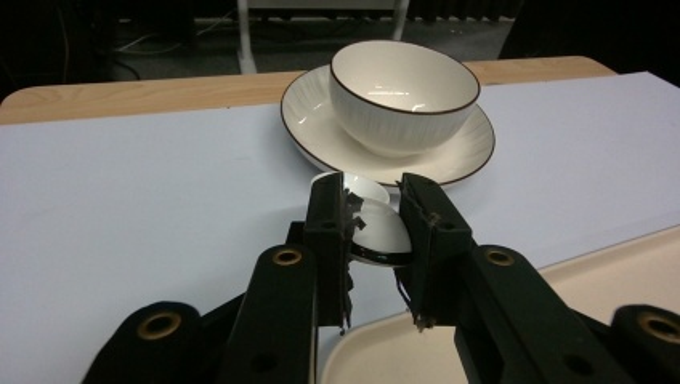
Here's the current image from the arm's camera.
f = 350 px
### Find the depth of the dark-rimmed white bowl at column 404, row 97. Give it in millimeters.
311 mm

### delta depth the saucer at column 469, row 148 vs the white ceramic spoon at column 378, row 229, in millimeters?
200 mm

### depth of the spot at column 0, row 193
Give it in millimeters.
236 mm

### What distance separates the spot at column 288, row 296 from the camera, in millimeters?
62 mm

